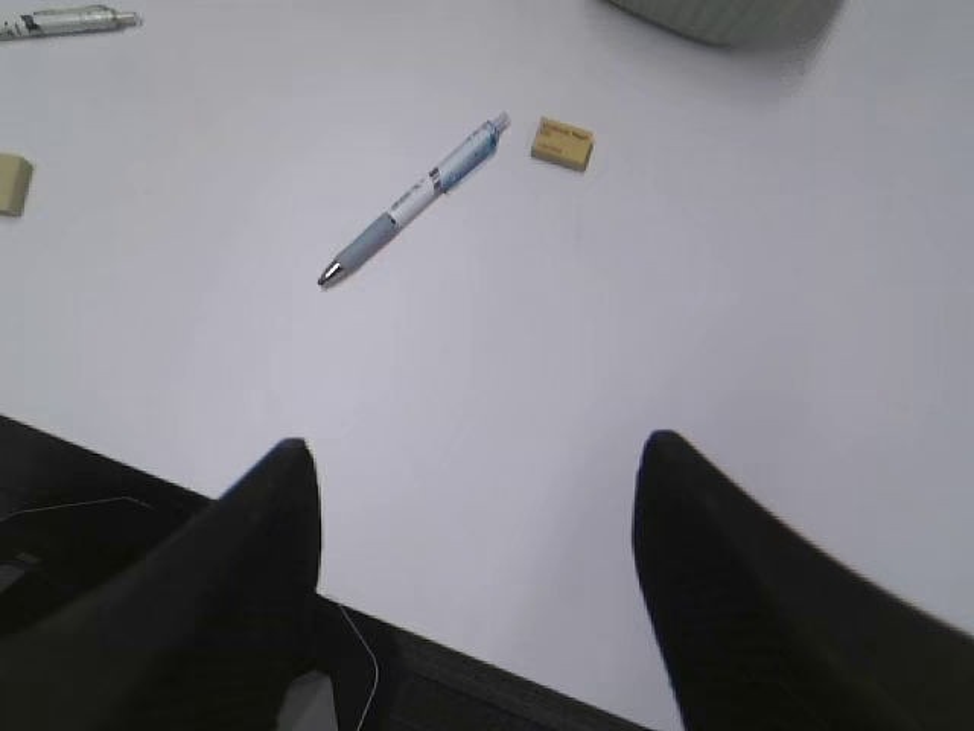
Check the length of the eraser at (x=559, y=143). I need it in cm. It comes to about 3.2 centimeters.
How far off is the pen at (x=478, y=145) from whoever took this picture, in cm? I'd estimate 42.5 centimeters.
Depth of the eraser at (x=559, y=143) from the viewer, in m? About 0.426 meters from the camera.
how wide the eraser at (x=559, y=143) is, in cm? Something like 2.3 centimeters.
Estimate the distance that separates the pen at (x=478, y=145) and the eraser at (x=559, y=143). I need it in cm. The distance is about 4.6 centimeters.
